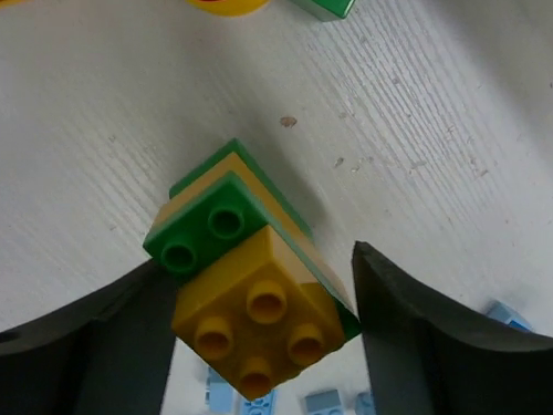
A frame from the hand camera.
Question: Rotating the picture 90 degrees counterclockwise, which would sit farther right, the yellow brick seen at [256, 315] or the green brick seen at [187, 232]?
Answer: the yellow brick

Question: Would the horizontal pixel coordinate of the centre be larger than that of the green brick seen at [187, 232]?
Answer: yes

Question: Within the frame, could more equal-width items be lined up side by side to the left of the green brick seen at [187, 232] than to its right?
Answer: no

